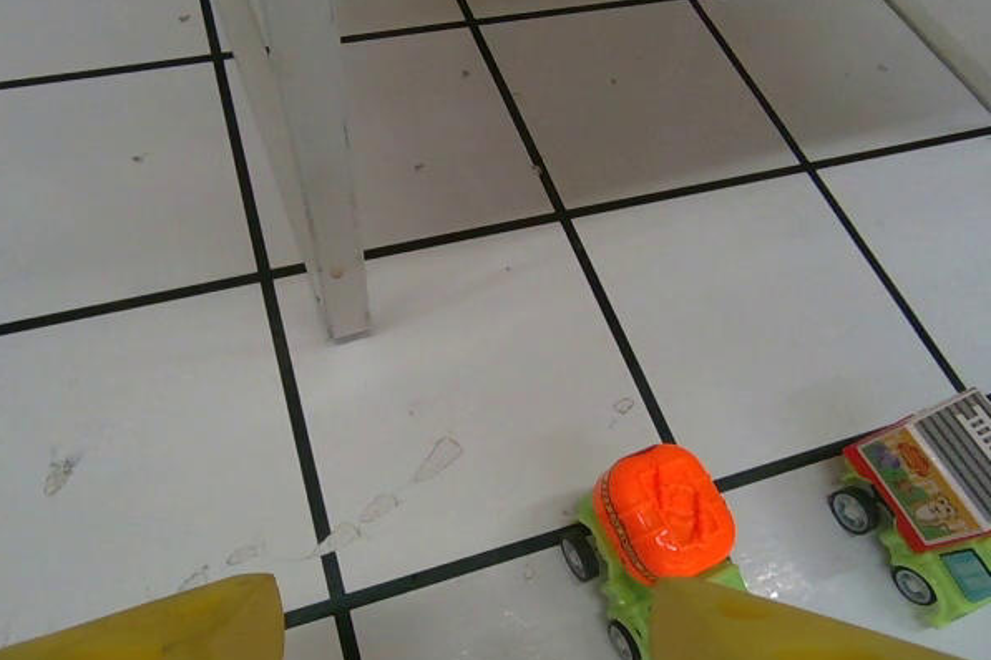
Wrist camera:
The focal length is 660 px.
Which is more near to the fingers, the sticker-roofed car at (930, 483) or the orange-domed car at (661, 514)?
the orange-domed car
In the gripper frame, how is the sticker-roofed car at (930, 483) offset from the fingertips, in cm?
right: 11.1 centimeters, then down: 2.1 centimeters, then forward: 5.8 centimeters
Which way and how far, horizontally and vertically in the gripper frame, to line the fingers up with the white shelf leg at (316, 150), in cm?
left: 2.9 centimeters, then up: 5.4 centimeters
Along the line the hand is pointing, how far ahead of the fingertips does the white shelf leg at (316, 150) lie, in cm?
about 6.3 centimeters
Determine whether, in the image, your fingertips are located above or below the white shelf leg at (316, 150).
below
